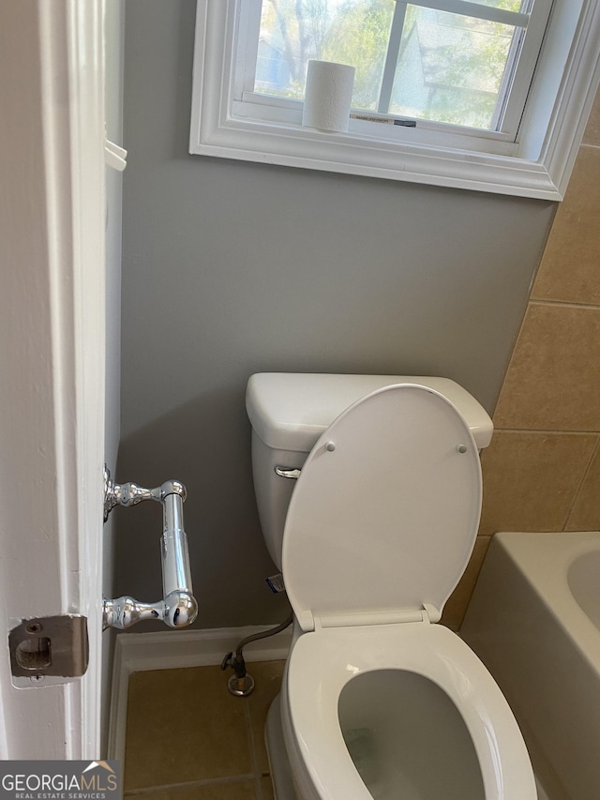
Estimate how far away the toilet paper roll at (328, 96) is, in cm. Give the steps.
Edges: (332, 62), (324, 132)
Actual size ≈ 12.8 cm
Size in pixels = √((332 − 324)² + (132 − 62)²) = 70 px
Focal length ≈ 560 px
Depth = focal length × actual size / size in pixels = 560 × 12.8 / 70 = 102.4 cm
